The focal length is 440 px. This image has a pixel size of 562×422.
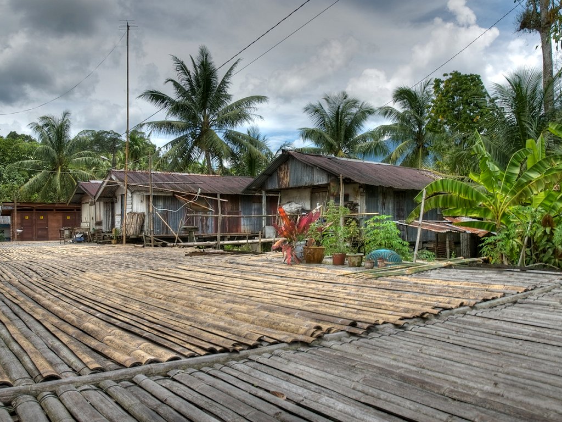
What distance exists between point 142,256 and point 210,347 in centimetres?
878

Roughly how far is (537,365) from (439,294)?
2181 millimetres

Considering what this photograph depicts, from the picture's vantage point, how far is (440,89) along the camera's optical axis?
691 inches

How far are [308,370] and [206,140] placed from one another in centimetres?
2142

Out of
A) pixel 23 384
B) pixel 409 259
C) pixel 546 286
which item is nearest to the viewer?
pixel 23 384

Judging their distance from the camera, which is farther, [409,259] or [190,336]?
[409,259]

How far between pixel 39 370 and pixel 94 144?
154 ft

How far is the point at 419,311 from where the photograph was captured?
398 cm

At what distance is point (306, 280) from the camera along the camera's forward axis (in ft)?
20.3

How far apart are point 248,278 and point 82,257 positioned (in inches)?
263

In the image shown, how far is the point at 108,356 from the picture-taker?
2.94m

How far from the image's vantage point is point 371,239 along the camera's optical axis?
924 cm

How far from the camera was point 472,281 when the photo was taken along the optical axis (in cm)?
571

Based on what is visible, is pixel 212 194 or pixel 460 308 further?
pixel 212 194

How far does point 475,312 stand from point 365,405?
7.55ft

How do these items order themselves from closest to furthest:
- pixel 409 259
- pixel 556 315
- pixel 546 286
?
pixel 556 315 → pixel 546 286 → pixel 409 259

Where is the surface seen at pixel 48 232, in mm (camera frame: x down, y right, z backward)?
(1351, -14542, -27463)

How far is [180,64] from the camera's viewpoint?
2305 cm

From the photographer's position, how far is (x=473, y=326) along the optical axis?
355cm

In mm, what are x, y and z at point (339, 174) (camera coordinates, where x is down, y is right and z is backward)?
(-1108, 1789, -13451)

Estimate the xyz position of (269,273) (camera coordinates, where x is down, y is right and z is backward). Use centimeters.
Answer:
(99, -19, -701)

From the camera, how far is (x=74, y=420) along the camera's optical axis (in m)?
2.00

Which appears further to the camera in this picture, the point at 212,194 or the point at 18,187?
the point at 18,187
